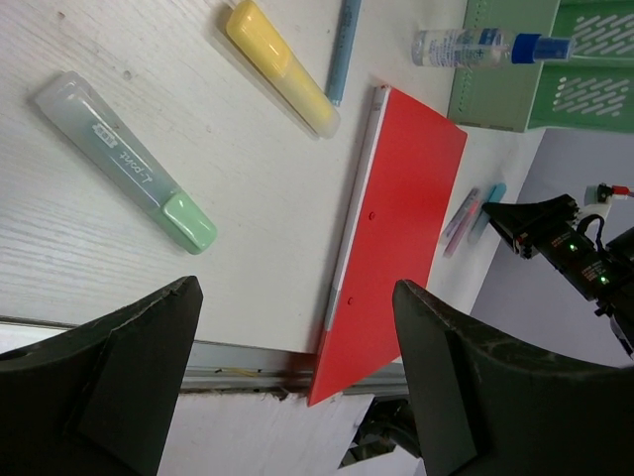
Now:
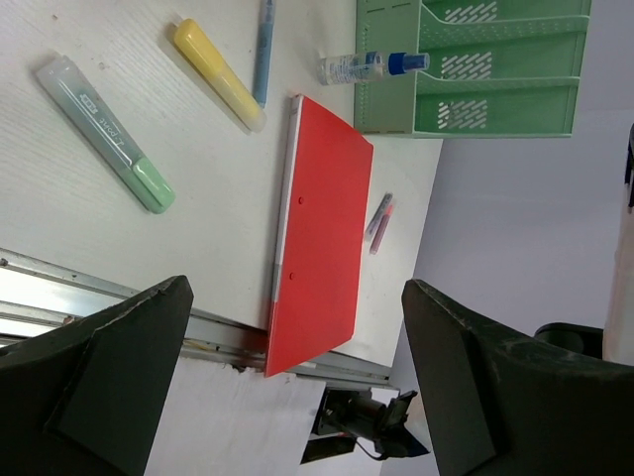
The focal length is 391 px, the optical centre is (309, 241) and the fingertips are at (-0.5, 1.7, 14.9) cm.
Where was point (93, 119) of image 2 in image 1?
[111, 155]
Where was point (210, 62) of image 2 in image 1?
[272, 57]
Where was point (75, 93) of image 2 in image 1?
[87, 124]
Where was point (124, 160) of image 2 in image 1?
[151, 201]
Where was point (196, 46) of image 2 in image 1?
[255, 36]
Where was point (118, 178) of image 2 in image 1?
[147, 216]
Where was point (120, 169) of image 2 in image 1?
[148, 208]
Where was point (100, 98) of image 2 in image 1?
[121, 124]
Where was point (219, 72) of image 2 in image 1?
[283, 68]
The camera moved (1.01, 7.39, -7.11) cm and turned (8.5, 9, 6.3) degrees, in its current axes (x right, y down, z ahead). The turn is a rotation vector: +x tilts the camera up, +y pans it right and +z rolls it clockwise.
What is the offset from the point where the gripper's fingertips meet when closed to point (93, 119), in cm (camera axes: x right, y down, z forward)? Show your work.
In image 1: (111, 155)
Lens distortion: small
Without the rotation = (111, 155) rotated by (-8.5, -9, -6.3) degrees = (25, 236)
Shift in y = 236 - 119 = 117 px
Pixels from centre = 236 - 241 = -5 px
Depth = (focal length * move down - pixels from centre * move ahead) / shift = (391 * 7.39 - (-5) * (-7.11)) / 117 = (2889.49 - 35.55) / 117 = 2853.94 / 117 = 24.4 cm
Right of the camera ~ -13.7 cm
Down from the camera ~ -7.7 cm
Offset = (right, down, depth) - fingertips = (-13.7, -7.7, 24.4) - (-0.5, 1.7, 14.9) = (-13.2, -9.4, 9.5) cm
Would closing now pinch that exact spot? no
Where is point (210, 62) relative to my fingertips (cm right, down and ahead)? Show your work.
In image 1: (272, 57)
Lens distortion: small
Without the rotation = (272, 57) rotated by (-8.5, -9, -6.3) degrees = (196, 128)
Shift in y = 128 - 62 = 66 px
Pixels from centre = 128 - 241 = -113 px
Depth = (focal length * move down - pixels from centre * move ahead) / shift = (391 * 7.39 - (-113) * (-7.11)) / 66 = (2889.49 - 803.43) / 66 = 2086.06 / 66 = 31.6 cm
Right of the camera ~ -8.1 cm
Down from the camera ~ -14.7 cm
Offset = (right, down, depth) - fingertips = (-8.1, -14.7, 31.6) - (-0.5, 1.7, 14.9) = (-7.6, -16.4, 16.7) cm
Would closing now pinch that exact spot? no
